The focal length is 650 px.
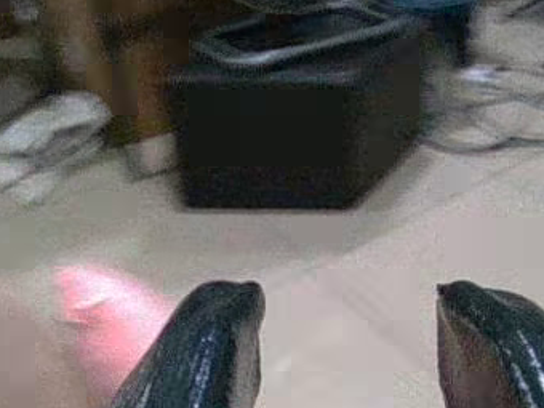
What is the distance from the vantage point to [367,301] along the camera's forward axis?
1.108 metres

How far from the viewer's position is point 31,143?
4.727 feet

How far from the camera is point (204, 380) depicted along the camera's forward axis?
6.8cm

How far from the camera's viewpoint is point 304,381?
3.221 ft

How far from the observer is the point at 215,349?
0.237 feet

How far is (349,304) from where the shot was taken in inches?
43.40

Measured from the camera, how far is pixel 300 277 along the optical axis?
1.165 metres

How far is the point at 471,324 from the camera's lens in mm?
81

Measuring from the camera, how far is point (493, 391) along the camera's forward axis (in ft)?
0.241
